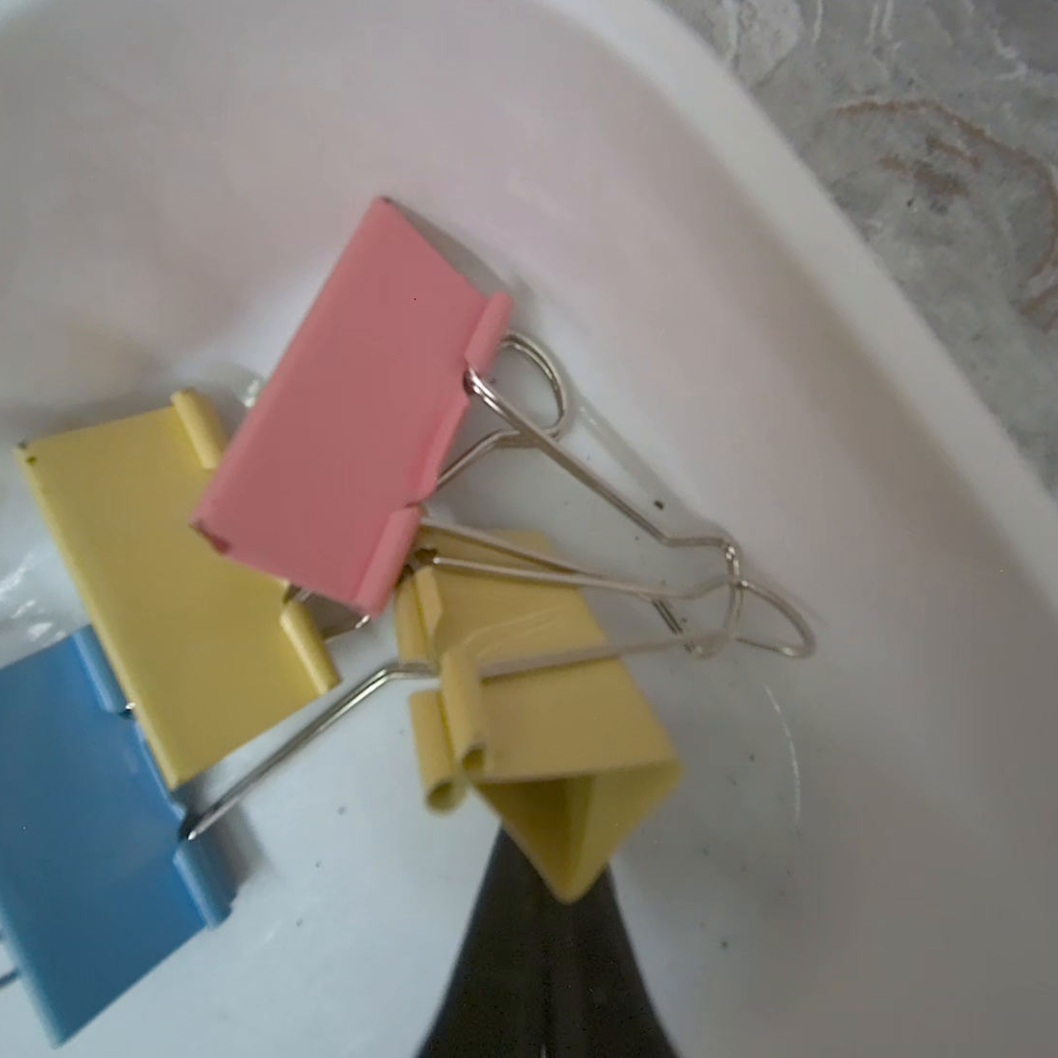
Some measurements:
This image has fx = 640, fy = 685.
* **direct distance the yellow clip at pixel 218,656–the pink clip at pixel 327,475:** 3.0 cm
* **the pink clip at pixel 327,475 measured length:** 4.8 cm
